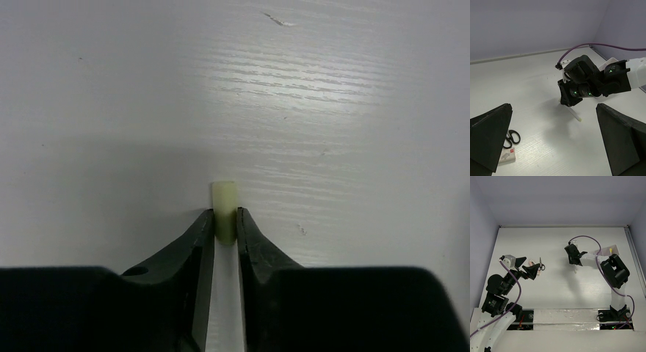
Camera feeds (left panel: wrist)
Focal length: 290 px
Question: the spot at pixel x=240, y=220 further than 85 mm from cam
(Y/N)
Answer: Y.

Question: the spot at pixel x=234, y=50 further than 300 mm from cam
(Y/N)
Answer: N.

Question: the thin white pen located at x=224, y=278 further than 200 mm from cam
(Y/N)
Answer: N.

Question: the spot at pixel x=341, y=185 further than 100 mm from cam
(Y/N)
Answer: Y.

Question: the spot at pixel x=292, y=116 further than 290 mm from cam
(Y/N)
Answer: N.

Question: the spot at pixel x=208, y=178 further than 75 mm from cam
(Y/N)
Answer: Y.

